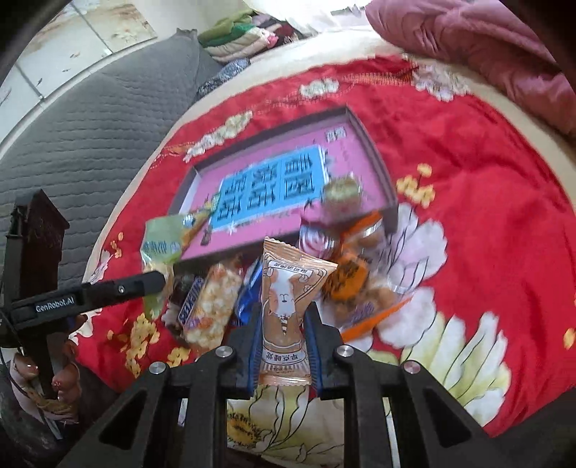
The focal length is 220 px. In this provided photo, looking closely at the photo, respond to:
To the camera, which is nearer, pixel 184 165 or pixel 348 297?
pixel 348 297

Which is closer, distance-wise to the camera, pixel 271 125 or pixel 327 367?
pixel 327 367

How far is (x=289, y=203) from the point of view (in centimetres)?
24.6

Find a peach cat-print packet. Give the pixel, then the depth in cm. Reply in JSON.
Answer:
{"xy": [288, 299], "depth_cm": 10.3}

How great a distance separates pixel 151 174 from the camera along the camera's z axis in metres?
0.526

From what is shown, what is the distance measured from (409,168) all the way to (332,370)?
0.222m

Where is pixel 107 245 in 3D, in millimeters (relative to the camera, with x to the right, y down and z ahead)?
(-423, -15, 400)

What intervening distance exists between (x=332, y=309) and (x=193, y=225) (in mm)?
214

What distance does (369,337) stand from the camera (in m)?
0.143

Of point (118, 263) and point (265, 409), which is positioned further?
point (118, 263)

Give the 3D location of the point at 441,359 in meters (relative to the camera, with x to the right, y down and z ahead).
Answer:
(0.103, 0.071, 0.106)

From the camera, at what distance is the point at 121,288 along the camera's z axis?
0.132 metres

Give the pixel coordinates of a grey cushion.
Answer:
(90, 126)

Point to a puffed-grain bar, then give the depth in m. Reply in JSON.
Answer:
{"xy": [212, 310], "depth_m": 0.180}

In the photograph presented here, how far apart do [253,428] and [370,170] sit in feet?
0.902

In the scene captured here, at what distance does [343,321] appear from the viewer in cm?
15.3

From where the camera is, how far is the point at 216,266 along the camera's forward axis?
0.619ft

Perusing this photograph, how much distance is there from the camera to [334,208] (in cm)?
19.7

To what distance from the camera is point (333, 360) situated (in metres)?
0.075

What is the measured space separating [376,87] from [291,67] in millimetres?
506
